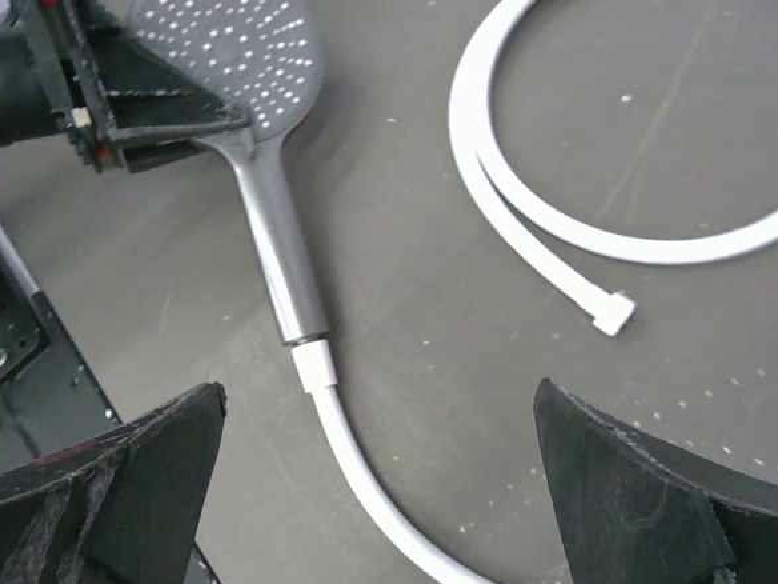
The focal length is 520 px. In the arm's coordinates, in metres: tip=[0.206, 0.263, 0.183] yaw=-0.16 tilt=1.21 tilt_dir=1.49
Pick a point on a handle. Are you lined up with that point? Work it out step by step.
Handle: at (280, 254)
Where the gripper would land if lowered straight down: (442, 450)
Gap right in the image ≈ -0.095 m
Gap up in the image ≈ 0.118 m
Image right, in the arm's axes = (cos(yaw), sin(yaw)) = (cos(-0.16), sin(-0.16)) = (0.987, -0.159)
Image up, in the arm's axes = (-sin(yaw), cos(yaw)) = (0.159, 0.987)
Move = gap right × image right + gap up × image up = -0.095 × (0.987, -0.159) + 0.118 × (0.159, 0.987) = (-0.075, 0.132) m
Goal = tip + move = (0.206, 0.263) + (-0.075, 0.132) = (0.131, 0.395) m
Distance to move = √((-0.075)² + 0.132²) = 0.152 m
Lined up (within 0.02 m)? 0.152 ≥ 0.02, so no
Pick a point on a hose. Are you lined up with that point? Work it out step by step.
Hose: at (387, 515)
Where the gripper would land if lowered straight down: (442, 450)
Gap right in the image ≈ -0.032 m
Gap up in the image ≈ -0.036 m
Image right, in the arm's axes = (cos(yaw), sin(yaw)) = (cos(-0.16), sin(-0.16)) = (0.987, -0.159)
Image up, in the arm's axes = (-sin(yaw), cos(yaw)) = (0.159, 0.987)
Move = gap right × image right + gap up × image up = -0.032 × (0.987, -0.159) + (-0.036) × (0.159, 0.987) = (-0.037, -0.030) m
Goal = tip + move = (0.206, 0.263) + (-0.037, -0.030) = (0.169, 0.233) m
Distance to move = √((-0.037)² + (-0.030)²) = 0.048 m
Lined up (within 0.02 m)? 0.048 ≥ 0.02, so no
